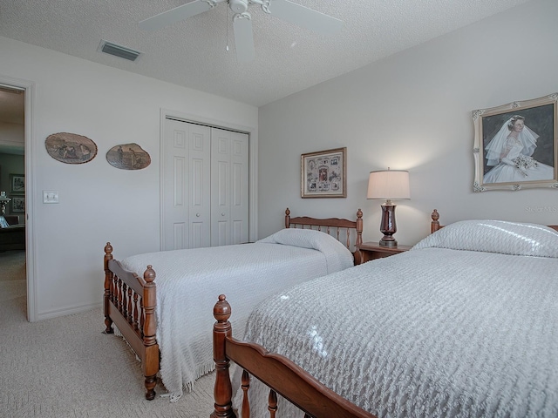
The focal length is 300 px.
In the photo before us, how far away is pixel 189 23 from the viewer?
2357 mm

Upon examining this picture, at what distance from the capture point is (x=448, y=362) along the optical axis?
2.15 ft

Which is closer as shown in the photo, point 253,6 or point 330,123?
point 253,6

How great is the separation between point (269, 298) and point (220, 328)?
220mm

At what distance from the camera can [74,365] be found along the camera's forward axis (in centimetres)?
201

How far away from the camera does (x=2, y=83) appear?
260 centimetres

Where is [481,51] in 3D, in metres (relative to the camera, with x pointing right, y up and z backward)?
(1.61, 1.25, -2.36)

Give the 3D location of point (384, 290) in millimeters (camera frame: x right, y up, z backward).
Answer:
(398, -306, -1119)

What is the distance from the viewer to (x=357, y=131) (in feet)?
10.5

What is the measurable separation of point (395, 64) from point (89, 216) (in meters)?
3.41

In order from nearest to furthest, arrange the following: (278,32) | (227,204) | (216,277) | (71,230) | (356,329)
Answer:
(356,329)
(216,277)
(278,32)
(71,230)
(227,204)

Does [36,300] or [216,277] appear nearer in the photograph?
[216,277]

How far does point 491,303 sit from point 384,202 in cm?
215

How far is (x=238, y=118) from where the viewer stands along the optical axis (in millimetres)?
4211

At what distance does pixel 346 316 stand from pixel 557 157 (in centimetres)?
213

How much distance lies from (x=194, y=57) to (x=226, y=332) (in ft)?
9.11

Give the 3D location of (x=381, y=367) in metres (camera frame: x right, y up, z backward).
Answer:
(0.25, -0.38, -0.71)

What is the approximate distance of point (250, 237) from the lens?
14.6 ft

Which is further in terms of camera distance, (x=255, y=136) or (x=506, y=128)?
(x=255, y=136)

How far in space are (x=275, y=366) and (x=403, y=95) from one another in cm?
281

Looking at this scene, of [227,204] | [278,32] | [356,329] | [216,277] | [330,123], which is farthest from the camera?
[227,204]

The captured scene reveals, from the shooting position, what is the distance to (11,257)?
229 inches

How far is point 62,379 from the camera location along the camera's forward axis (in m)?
1.86
